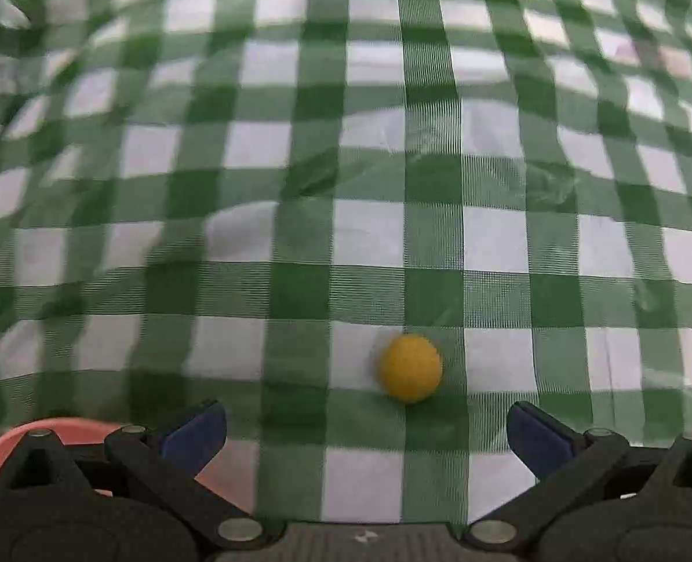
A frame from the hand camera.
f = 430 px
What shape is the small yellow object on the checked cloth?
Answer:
Round, like a ball
How far is the spot at pixel (612, 336) from where the picture was taken? (in centimeters) Roughly is fine. Number only.
Answer:
18
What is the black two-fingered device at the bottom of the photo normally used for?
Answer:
It is used for grasping and holding objects.
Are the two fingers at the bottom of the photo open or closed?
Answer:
They are open, with a wide gap between them.
